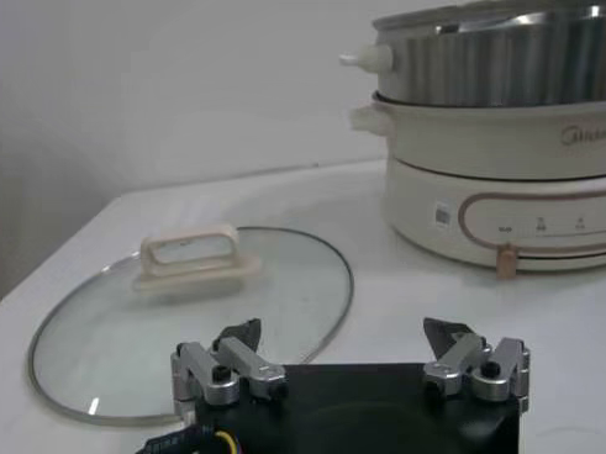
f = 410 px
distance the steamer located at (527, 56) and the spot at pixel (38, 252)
850 millimeters
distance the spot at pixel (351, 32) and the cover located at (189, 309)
514 millimeters
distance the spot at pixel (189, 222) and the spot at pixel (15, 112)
386 millimeters
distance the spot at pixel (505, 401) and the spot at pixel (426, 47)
275 millimeters
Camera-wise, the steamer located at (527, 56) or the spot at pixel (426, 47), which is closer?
the steamer located at (527, 56)
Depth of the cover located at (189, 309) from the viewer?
374 millimeters
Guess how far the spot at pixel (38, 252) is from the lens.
787 millimeters
